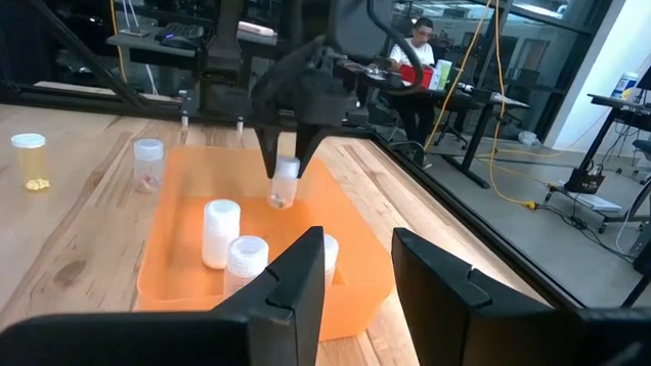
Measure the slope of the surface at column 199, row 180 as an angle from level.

about 87°

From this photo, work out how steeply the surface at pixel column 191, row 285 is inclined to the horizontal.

about 2°

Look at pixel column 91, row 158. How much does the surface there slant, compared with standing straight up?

about 90°

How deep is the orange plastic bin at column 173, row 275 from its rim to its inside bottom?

about 64 mm

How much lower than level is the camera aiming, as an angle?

about 26°

